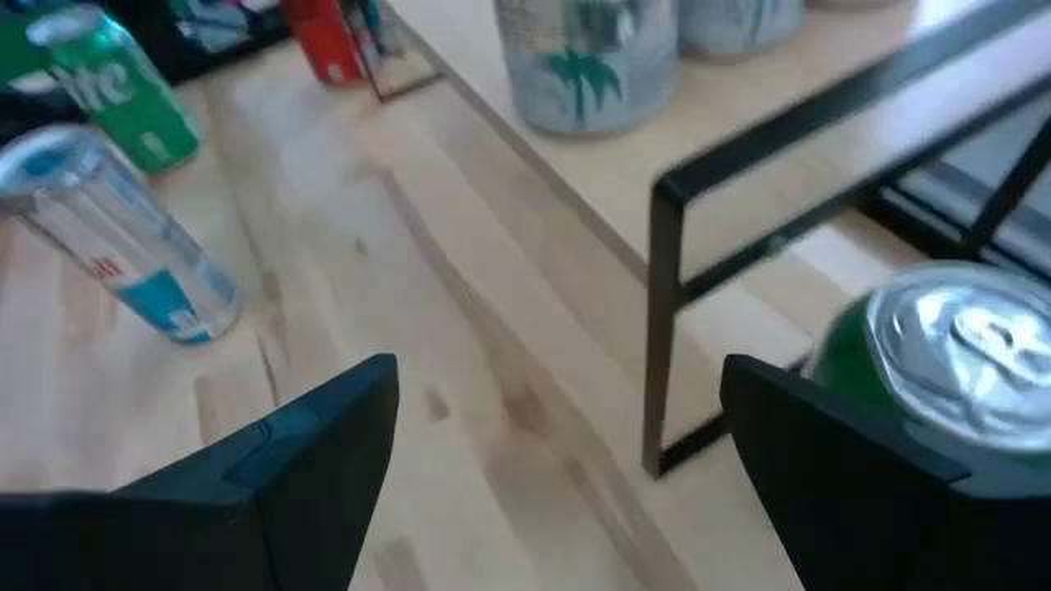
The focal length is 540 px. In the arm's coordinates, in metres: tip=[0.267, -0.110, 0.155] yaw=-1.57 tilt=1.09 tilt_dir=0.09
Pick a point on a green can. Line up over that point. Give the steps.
Green can: pixel (945, 370)
Going straight down, the gripper lands at: (616, 579)
Gap right in the image: about 0.089 m
Gap up in the image: about 0.014 m
Image right, in the arm's axes = (cos(yaw), sin(yaw)) = (cos(-1.57), sin(-1.57)) = (0.001, -1.000)
Image up, in the arm's axes = (-sin(yaw), cos(yaw)) = (1.000, 0.001)
Move = gap right * image right + gap up * image up = 0.089 * (0.001, -1.000) + 0.014 * (1.000, 0.001) = (0.014, -0.089) m
New position = tip + move = (0.267, -0.110) + (0.014, -0.089) = (0.281, -0.199) m
Length of the move = sqrt(0.014^2 + (-0.089)^2) = 0.090 m
Lined up already (within 0.02 m)? 0.090 >= 0.02, so no
